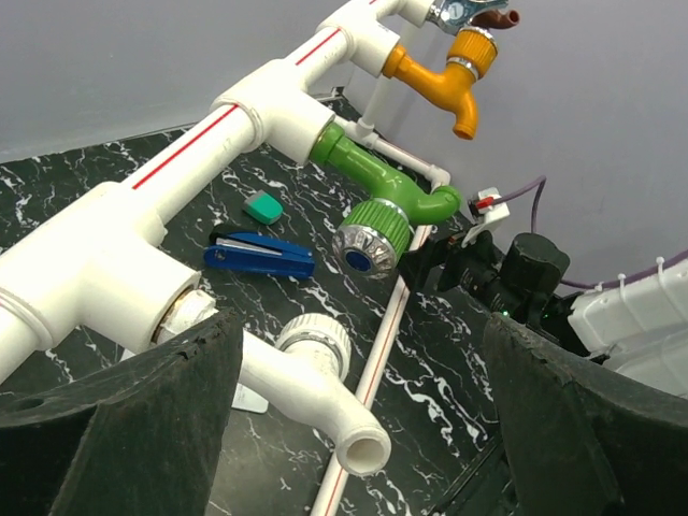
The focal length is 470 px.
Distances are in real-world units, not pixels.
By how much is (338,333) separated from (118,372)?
0.135m

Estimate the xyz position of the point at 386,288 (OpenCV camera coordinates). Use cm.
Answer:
(6.9, 4.9, 73.9)

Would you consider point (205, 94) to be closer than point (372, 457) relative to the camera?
No

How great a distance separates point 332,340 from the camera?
214 mm

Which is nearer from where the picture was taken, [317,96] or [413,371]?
[413,371]

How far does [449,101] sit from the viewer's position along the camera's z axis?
0.386m

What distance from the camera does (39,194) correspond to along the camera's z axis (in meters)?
0.644

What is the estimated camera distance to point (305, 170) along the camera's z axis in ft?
2.807

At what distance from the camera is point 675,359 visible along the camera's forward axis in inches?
18.10

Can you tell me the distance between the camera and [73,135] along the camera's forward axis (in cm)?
71.3

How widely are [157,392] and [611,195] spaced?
0.816m

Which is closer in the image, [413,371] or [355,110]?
[413,371]

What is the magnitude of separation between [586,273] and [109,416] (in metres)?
0.880

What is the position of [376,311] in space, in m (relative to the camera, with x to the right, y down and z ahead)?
(0.051, 0.081, 0.705)

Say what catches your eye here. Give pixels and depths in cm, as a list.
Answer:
- green faucet (384,200): 26.8 cm
- white faucet (310,377): 18.1 cm

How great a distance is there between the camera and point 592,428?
0.241ft

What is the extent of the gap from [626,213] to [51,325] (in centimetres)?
80.8

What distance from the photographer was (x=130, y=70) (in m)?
0.711
